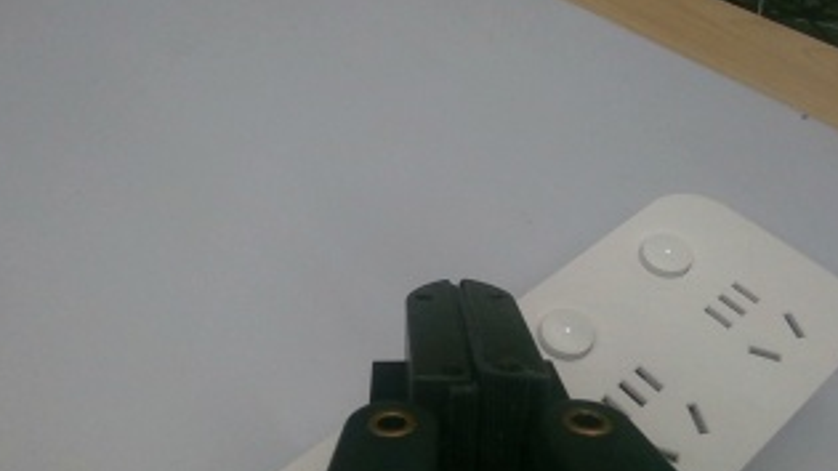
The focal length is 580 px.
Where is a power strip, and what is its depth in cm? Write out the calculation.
Pixel: (693, 323)
Endpoints: (602, 240), (791, 416)
Apparent span = √((791 - 602)² + (416 - 240)²) = 258 px
Real span ≈ 6.7 cm
Depth = focal length × real span / apparent span = 580 × 6.7 / 258 = 15.1 cm
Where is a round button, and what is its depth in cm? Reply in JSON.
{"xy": [567, 333], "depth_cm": 15.5}
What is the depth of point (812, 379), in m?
0.146
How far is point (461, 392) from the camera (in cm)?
7.5
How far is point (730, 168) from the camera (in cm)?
23.7
